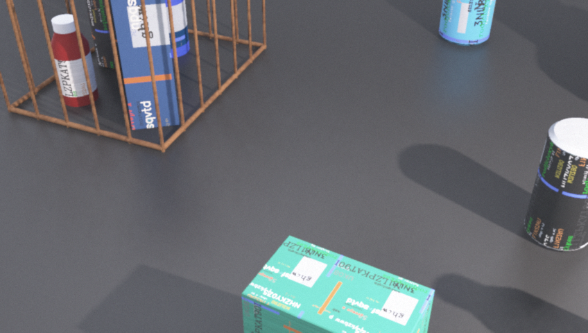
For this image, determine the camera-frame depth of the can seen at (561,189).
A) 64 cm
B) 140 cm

A)

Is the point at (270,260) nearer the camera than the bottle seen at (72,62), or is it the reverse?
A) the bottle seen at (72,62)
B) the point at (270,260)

B)

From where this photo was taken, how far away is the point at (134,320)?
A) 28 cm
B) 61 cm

B)

